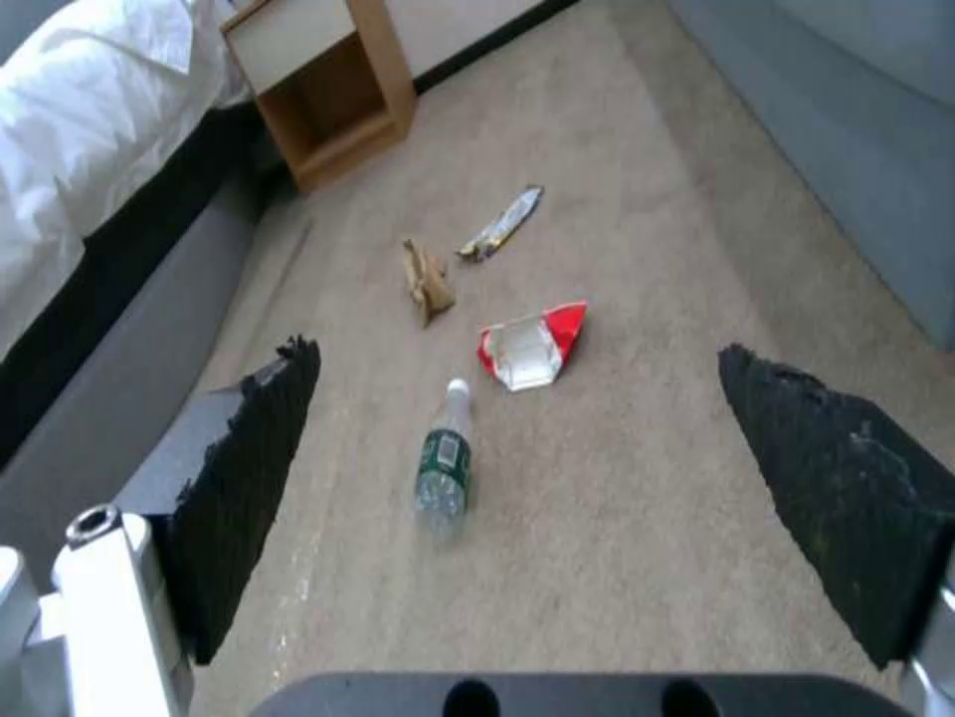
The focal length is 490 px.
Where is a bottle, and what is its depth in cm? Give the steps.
Location: (443, 481)
Edges: (422, 451), (469, 458)
Size in pixels = √((469 - 422)² + (458 - 451)²) = 48 px
Actual size ≈ 5.6 cm
Depth = focal length × actual size / size in pixels = 490 × 5.6 / 48 = 57.2 cm
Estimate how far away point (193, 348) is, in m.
1.164
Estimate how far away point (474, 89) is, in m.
1.558
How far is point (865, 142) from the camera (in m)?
0.487
